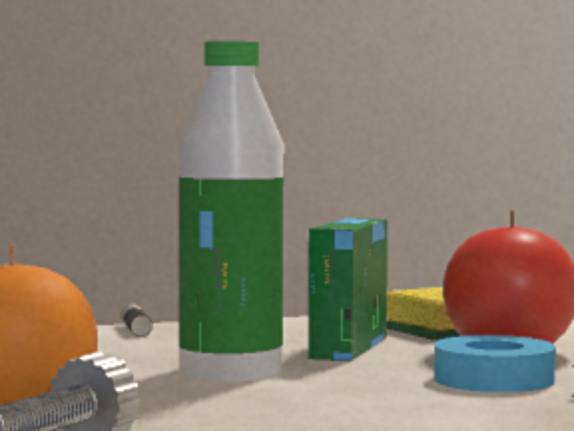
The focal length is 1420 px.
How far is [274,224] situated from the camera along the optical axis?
2.509ft

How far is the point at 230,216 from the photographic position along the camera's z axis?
2.467 feet

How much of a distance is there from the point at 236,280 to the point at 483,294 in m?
0.150

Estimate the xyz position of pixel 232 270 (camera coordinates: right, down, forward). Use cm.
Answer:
(-2.9, 2.9, 75.4)

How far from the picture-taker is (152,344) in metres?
0.878

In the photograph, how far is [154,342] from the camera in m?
0.886

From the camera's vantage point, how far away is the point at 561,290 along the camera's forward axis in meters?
0.811

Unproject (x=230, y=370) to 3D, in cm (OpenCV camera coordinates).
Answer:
(-3.0, 8.2, 75.8)

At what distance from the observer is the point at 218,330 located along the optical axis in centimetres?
75.7

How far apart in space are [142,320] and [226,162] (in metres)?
0.190

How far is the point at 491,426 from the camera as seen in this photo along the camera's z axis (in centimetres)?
65.4

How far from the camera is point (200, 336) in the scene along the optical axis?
0.761 meters

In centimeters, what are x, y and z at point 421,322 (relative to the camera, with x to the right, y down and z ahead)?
(8.6, 6.8, 90.1)

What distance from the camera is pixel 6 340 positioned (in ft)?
2.067

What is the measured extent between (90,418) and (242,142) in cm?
19.4
